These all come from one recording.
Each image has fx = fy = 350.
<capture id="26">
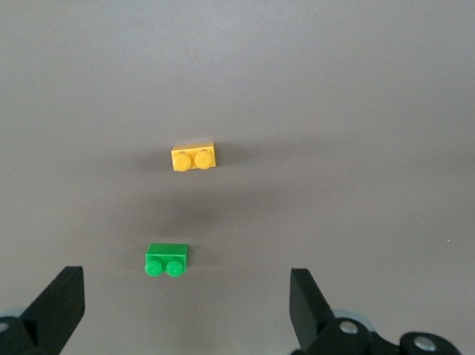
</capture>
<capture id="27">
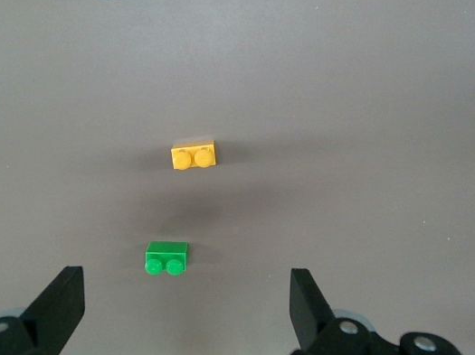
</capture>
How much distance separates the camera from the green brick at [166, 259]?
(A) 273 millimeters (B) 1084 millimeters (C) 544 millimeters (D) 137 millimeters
(C) 544 millimeters
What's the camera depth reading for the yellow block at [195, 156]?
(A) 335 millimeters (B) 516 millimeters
(B) 516 millimeters
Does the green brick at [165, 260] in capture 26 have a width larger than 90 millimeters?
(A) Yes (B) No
(B) No
